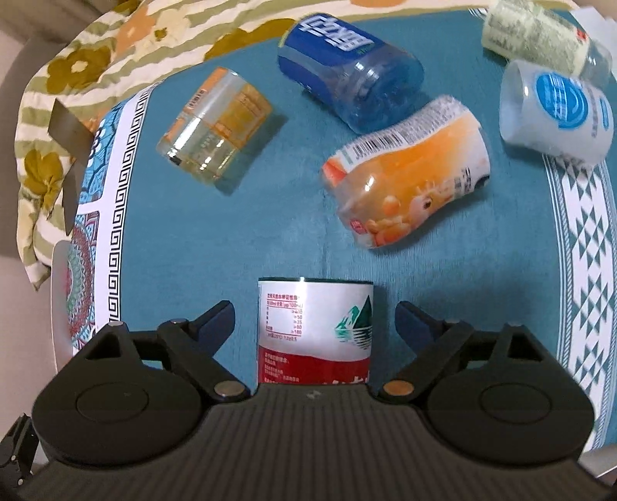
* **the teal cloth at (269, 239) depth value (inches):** 8
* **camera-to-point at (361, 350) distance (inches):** 5
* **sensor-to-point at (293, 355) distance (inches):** 5
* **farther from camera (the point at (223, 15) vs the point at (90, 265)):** point at (223, 15)
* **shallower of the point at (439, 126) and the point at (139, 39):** point at (439, 126)
